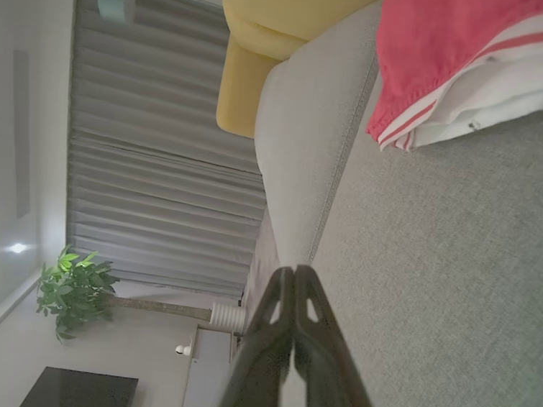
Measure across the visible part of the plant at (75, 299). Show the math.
Physical span ~ 75.1 cm
Edges: (69, 338), (82, 258)
Apparent span = sqrt((82 - 69)**2 + (338 - 258)**2) = 81 px
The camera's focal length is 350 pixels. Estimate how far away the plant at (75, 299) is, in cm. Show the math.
Distance = focal length * physical span / apparent span = 350 * 75.1 / 81 = 324.5 cm
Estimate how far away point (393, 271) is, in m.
0.23
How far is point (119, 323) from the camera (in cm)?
349.1
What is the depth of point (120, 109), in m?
3.34
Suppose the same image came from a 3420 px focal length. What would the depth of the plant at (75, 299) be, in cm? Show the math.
Distance = focal length * physical span / apparent span = 3420 * 75.1 / 81 = 3170.9 cm
